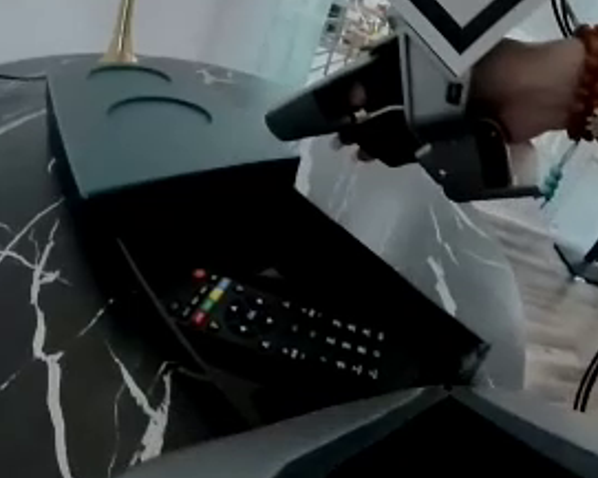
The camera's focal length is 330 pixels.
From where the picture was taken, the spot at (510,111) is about 140 mm away.
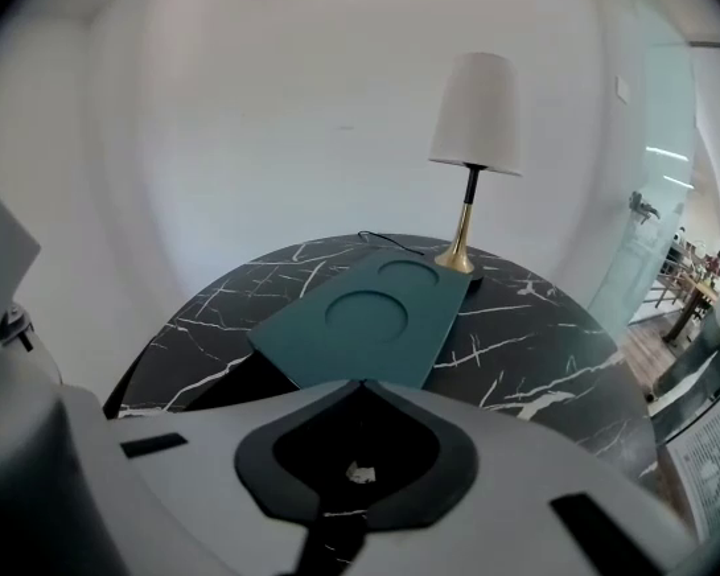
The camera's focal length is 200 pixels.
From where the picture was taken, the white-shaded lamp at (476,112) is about 189 mm away.
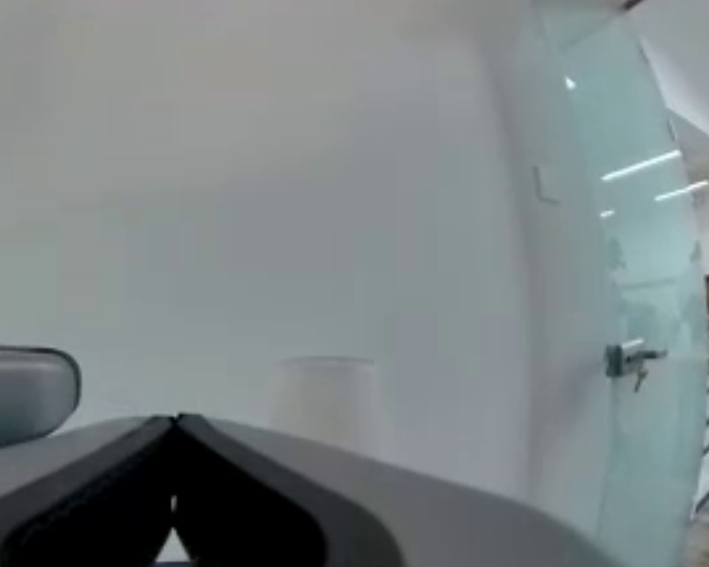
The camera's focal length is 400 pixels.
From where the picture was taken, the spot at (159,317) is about 580 mm away.
